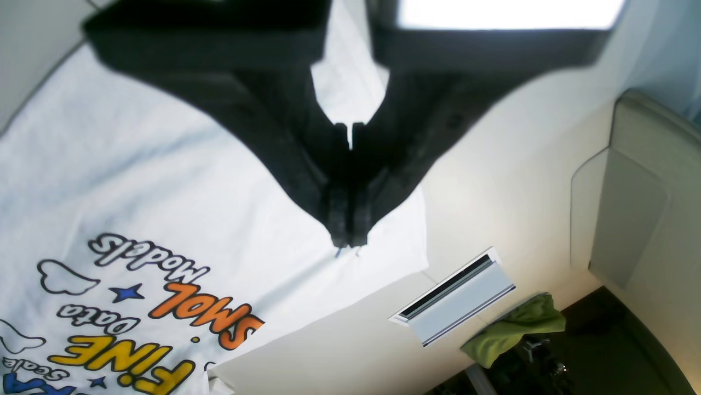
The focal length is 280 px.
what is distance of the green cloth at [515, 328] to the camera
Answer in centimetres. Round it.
89 centimetres from the camera.

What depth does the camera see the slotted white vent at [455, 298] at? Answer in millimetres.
Somewhere near 646 millimetres.

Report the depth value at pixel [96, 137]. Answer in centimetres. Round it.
17 centimetres.

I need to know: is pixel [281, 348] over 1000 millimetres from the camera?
no

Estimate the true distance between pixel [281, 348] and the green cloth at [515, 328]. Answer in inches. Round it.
About 30 inches apart.

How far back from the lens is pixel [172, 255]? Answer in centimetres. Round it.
It's 26 centimetres away.

